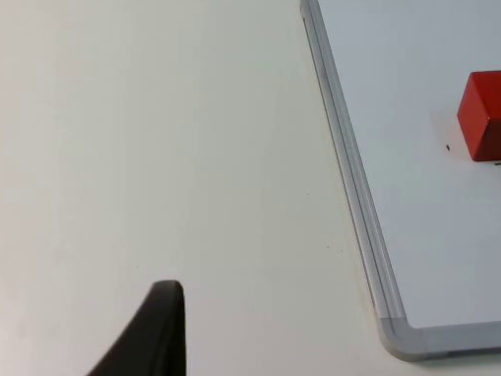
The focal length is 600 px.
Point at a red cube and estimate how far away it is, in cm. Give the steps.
Pixel: (491, 105)
Endpoints: (490, 71), (490, 160)
Apparent size = 160 − 71 = 89 px
Real size ≈ 6.8 cm
Distance = focal length × real size ÷ apparent size = 600 × 6.8 ÷ 89 = 45.8 cm
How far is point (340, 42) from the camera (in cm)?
57.8
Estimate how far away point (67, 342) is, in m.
0.405
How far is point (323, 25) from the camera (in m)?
0.597
